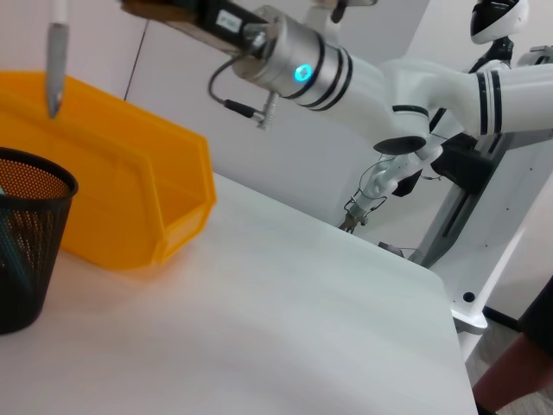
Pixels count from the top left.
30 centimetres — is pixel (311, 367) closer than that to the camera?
no

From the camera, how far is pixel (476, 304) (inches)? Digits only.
86.3

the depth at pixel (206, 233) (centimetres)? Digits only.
65.1

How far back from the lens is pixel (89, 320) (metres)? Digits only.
0.413

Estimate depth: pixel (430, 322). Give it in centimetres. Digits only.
66.8

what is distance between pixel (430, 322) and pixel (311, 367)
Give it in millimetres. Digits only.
256

